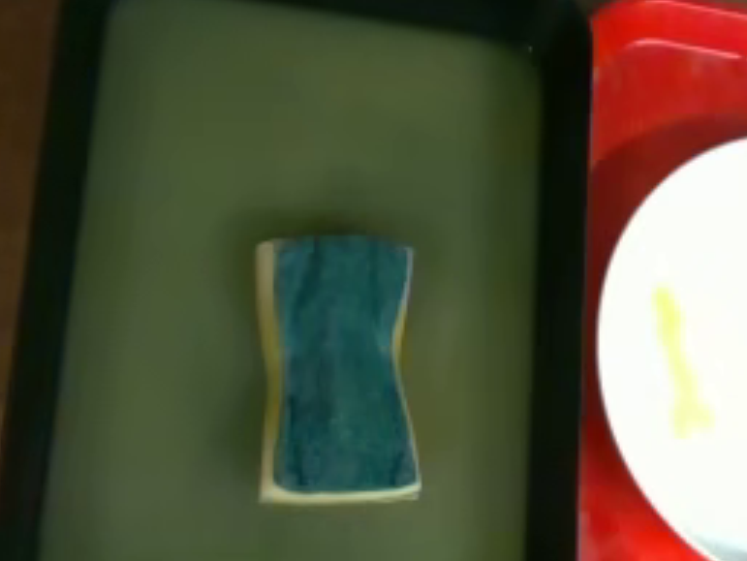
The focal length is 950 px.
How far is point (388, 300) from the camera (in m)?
0.34
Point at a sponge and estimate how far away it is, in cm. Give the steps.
Location: (338, 460)
Endpoints: (336, 236), (340, 501)
Apparent span = √((340 - 336)² + (501 - 236)²) = 265 px
Real span ≈ 9.2 cm
Distance = focal length × real span / apparent span = 950 × 9.2 / 265 = 33.0 cm
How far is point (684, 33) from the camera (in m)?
0.40
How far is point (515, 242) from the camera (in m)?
0.38
